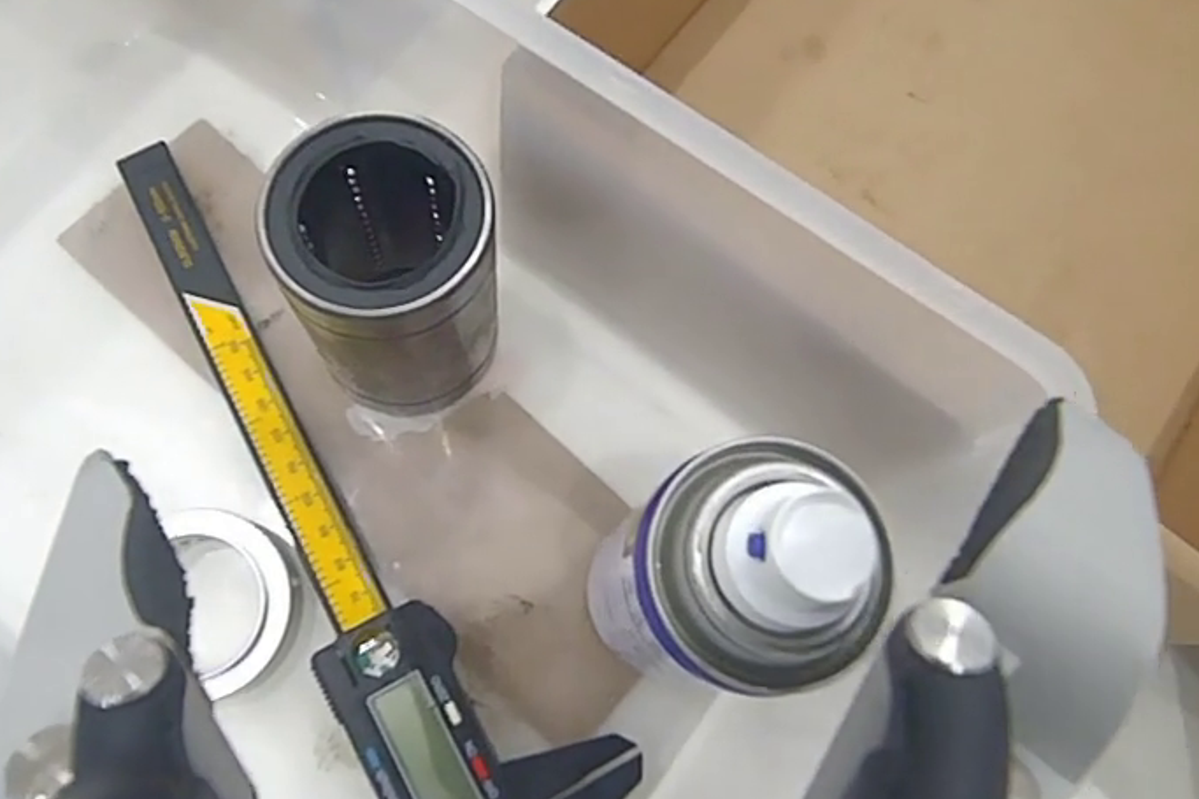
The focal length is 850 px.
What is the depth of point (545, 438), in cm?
24.1
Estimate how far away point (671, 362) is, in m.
0.244
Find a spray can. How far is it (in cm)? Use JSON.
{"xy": [748, 575], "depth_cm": 12.5}
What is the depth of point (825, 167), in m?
0.268
